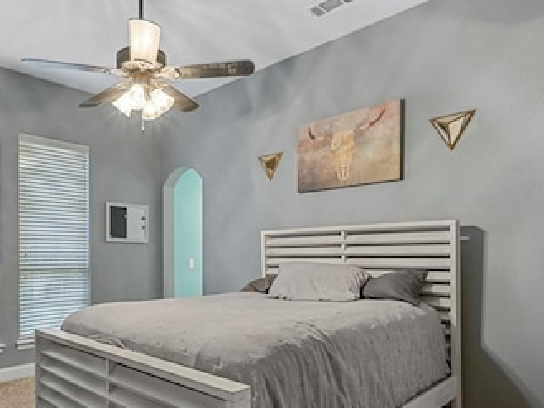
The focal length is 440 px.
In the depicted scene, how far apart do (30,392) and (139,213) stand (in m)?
2.23

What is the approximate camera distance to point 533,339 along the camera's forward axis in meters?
2.86

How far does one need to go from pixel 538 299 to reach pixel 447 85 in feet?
4.92

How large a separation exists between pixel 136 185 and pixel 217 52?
183cm

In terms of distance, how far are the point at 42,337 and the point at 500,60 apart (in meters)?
3.23

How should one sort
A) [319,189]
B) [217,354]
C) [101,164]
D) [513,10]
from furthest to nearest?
1. [101,164]
2. [319,189]
3. [513,10]
4. [217,354]

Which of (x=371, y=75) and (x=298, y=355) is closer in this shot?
(x=298, y=355)

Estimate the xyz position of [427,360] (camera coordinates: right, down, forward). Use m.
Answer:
(0.87, 0.91, 2.63)

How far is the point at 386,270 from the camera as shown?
3.32m

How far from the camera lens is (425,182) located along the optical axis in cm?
335

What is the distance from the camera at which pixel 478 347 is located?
9.94 ft

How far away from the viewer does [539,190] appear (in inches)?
115

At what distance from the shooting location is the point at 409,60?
353 cm

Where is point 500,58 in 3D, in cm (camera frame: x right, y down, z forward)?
(137, -87, 316)

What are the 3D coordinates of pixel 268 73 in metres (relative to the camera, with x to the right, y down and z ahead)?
(-0.07, -1.18, 4.35)

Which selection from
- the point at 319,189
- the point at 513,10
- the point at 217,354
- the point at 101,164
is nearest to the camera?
the point at 217,354

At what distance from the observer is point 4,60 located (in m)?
3.74

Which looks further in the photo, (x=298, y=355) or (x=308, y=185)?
(x=308, y=185)

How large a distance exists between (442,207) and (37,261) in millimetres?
3489

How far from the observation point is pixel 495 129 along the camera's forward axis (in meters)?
3.12

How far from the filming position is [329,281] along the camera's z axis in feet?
10.3

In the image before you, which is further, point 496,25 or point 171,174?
point 171,174

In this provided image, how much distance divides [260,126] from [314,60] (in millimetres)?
739
